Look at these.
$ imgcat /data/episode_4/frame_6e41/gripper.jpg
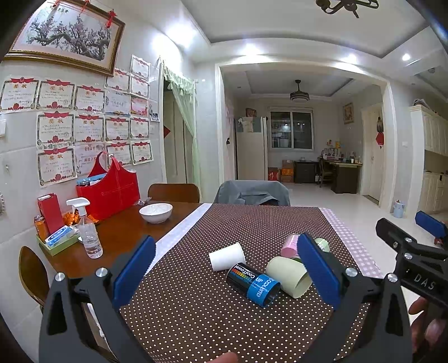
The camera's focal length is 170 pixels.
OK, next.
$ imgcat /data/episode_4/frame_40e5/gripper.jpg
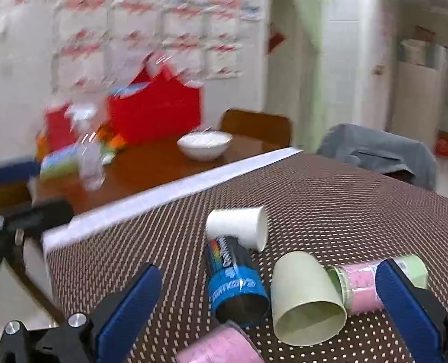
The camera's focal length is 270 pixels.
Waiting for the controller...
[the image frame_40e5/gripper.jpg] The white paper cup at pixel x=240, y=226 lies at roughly 41 cm from the camera.
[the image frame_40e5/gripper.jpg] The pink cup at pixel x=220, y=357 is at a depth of 20 cm.
